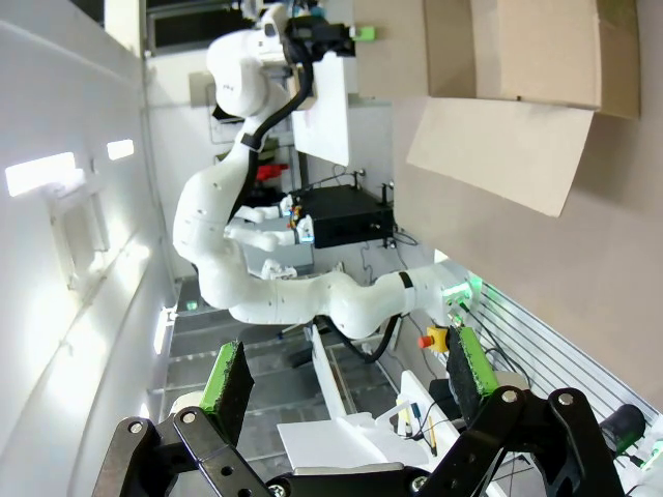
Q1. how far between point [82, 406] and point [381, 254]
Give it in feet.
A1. Roughly 9.4 feet.

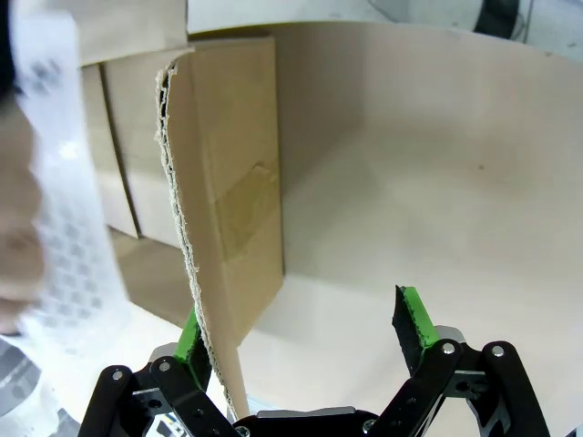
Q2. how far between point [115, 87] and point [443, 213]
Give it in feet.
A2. Roughly 1.2 feet.

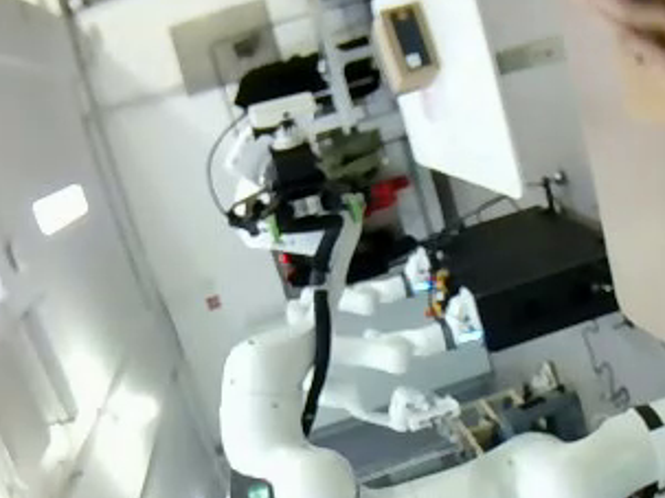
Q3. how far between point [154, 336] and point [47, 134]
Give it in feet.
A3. Roughly 6.2 feet.

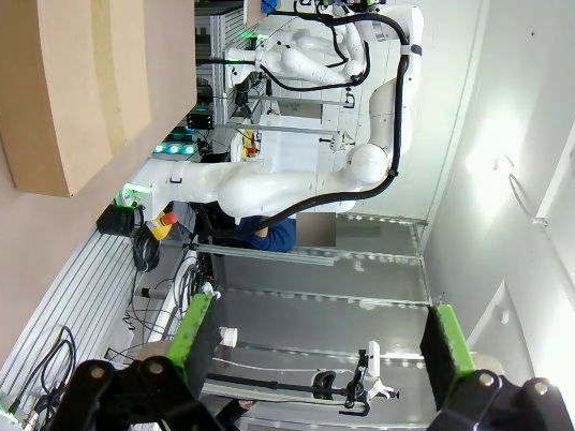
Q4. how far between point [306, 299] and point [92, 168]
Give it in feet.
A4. Roughly 9.6 feet.

